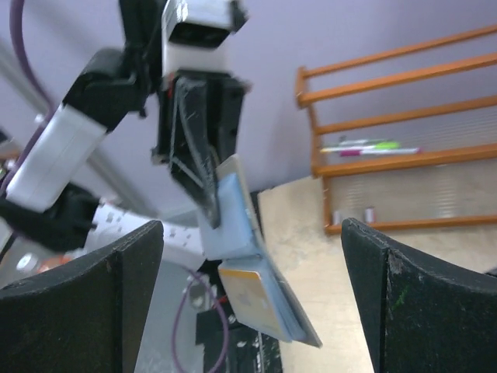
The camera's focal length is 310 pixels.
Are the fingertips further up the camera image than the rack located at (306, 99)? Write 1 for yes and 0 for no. 0
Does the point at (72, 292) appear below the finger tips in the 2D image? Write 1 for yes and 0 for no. 1
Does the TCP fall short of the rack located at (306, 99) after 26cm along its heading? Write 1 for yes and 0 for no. 1
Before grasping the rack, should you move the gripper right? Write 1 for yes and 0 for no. 1
